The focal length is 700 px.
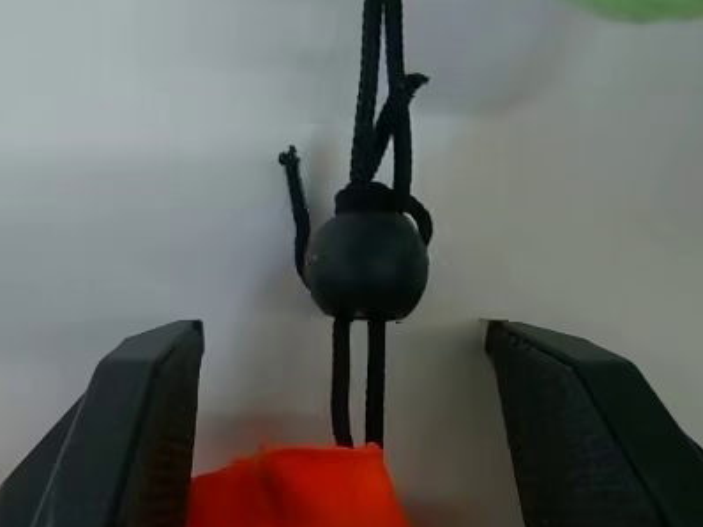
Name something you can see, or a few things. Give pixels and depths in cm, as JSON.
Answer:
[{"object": "black bead", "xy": [368, 262], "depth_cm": 8.9}]

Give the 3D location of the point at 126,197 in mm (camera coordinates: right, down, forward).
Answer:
(-40, -12, 121)

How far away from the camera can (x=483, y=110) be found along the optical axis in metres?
0.123

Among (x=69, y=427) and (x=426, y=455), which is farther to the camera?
(x=426, y=455)

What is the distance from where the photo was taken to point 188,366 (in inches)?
3.78

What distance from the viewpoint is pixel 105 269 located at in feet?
0.378

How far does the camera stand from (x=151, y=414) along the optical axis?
7.2cm

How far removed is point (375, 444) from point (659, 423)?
37 mm

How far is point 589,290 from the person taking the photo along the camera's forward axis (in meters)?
0.109

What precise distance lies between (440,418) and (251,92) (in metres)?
0.067

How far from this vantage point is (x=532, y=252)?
0.112 metres

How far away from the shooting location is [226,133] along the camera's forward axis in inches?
4.91

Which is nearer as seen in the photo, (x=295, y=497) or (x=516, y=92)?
(x=295, y=497)

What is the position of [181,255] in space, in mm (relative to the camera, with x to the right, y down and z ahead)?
(-28, -1, 115)

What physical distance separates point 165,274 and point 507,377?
56 millimetres

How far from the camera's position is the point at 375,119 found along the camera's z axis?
0.114m

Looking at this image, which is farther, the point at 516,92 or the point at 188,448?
the point at 516,92

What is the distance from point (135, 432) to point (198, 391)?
0.120ft
